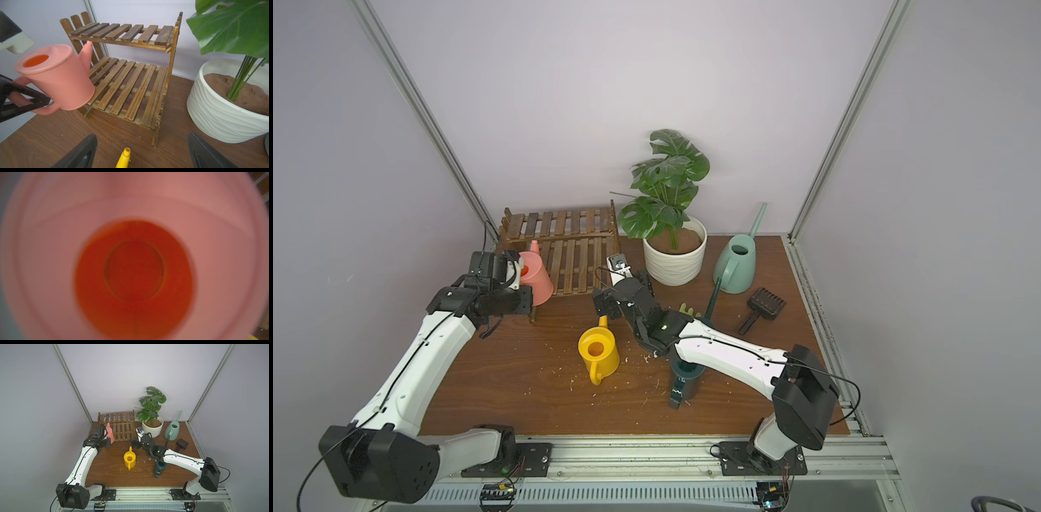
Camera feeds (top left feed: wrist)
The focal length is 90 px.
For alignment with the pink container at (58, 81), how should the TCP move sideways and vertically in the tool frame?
16.6 cm left / 0.7 cm up.
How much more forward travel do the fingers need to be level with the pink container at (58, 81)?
11.2 cm.
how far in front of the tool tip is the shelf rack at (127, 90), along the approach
17.1 cm.
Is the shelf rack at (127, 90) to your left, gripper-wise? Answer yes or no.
Yes.
